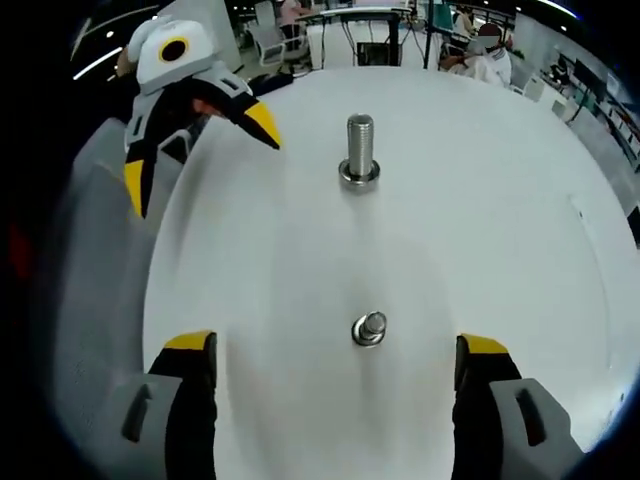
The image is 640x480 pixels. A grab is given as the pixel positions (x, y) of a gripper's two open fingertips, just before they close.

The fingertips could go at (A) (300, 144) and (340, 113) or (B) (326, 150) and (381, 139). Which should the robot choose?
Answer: B

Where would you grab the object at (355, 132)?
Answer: [[318, 150], [402, 157]]

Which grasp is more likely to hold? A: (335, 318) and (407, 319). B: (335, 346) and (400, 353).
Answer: A

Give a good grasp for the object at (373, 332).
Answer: [[341, 322], [400, 334]]

